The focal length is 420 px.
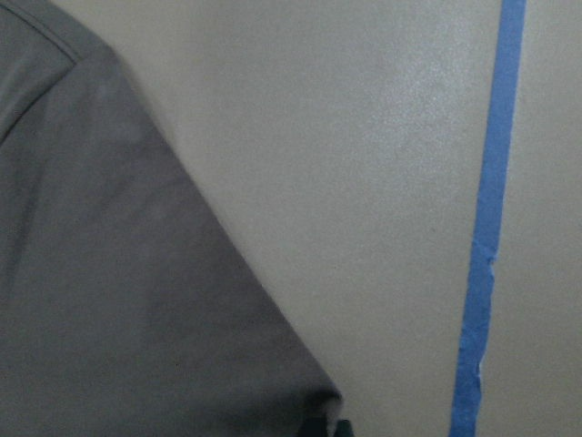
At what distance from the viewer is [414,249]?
16.8 cm

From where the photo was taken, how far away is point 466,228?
0.168 meters

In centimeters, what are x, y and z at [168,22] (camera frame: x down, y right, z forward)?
(-8.9, -5.7, 19.3)

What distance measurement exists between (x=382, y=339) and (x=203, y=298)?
73 mm

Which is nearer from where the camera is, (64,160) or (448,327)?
(448,327)

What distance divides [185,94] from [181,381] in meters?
0.121

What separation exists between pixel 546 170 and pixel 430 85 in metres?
0.058

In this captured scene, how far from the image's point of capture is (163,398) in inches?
6.40

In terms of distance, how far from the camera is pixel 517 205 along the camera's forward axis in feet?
0.551

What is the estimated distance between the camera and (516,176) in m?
0.170

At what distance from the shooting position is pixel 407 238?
169 mm

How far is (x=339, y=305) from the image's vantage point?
166 millimetres

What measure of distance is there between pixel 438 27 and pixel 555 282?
116mm

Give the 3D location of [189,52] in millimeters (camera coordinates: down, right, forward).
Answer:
(-74, -46, 190)

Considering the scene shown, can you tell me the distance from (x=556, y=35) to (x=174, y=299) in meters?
0.196

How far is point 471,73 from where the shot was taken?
179mm

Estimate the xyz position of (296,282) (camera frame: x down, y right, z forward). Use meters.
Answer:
(0.026, 0.002, 0.169)

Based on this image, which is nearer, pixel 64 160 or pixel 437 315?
pixel 437 315

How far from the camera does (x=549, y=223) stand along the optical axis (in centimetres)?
16.6

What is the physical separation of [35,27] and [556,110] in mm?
234
